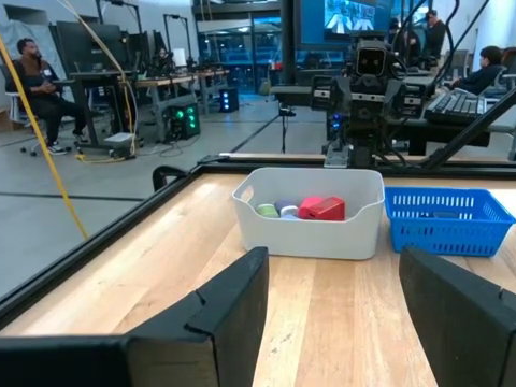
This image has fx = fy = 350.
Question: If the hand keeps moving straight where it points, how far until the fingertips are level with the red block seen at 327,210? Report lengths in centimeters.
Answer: 35.4 centimeters

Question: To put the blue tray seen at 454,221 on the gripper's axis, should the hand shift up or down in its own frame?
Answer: down

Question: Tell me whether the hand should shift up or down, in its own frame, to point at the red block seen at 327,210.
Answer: down

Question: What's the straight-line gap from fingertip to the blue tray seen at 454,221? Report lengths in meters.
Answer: 0.356 meters

